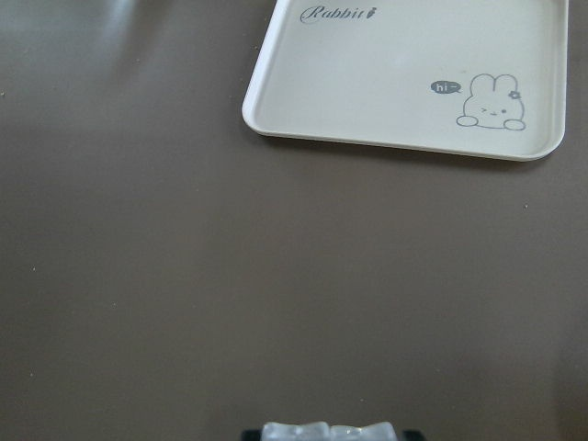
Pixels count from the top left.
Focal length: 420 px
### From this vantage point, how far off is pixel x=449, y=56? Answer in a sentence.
It's about 43.7cm away.

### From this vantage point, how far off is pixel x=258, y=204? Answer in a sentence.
It's about 42.2cm away.

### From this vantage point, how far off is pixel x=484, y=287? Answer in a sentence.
It's about 34.8cm away.

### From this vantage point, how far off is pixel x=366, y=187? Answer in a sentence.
It's about 40.3cm away.

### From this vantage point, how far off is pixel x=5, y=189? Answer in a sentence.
It's about 50.3cm away.

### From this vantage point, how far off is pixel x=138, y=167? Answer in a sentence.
It's about 47.2cm away.

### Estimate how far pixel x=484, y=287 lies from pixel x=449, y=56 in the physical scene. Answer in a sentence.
I'd say 24.0cm.

